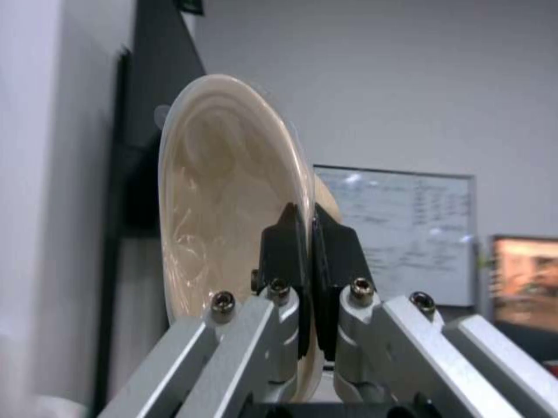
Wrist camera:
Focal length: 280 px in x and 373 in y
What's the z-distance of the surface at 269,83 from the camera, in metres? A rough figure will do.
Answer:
It's about 2.63 metres away.
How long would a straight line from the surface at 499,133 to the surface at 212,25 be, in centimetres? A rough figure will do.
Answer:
About 283 centimetres.
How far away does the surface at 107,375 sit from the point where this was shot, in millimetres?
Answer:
Roughly 797 millimetres from the viewpoint.
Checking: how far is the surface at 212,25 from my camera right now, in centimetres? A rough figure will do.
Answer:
Around 268 centimetres.
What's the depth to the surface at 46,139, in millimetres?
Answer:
664 millimetres from the camera.
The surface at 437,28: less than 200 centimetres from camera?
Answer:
no
